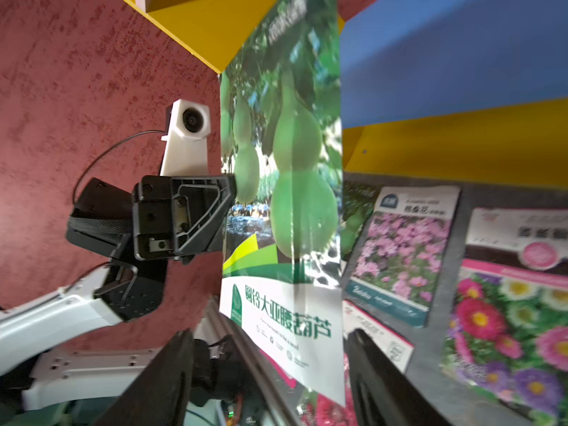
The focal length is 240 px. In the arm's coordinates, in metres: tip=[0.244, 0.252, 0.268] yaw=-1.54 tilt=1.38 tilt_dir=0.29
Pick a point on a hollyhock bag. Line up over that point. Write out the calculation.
Hollyhock bag: pixel (527, 347)
Spot straight below the gripper: (303, 354)
Error right in the picture ≈ 0.040 m
Error up in the picture ≈ 0.038 m
Picture right, in the arm's axes = (cos(yaw), sin(yaw)) = (cos(-1.54), sin(-1.54)) = (0.031, -1.000)
Picture up, in the arm's axes = (-sin(yaw), cos(yaw)) = (1.000, 0.031)
Move = error right * picture right + error up * picture up = 0.040 * (0.031, -1.000) + 0.038 * (1.000, 0.031) = (0.039, -0.039) m
New position = tip + move = (0.244, 0.252) + (0.039, -0.039) = (0.283, 0.213) m
Length of the move = sqrt(0.039^2 + (-0.039)^2) = 0.055 m
Lined up before the move (within 0.02 m)? 0.055 >= 0.02, so no
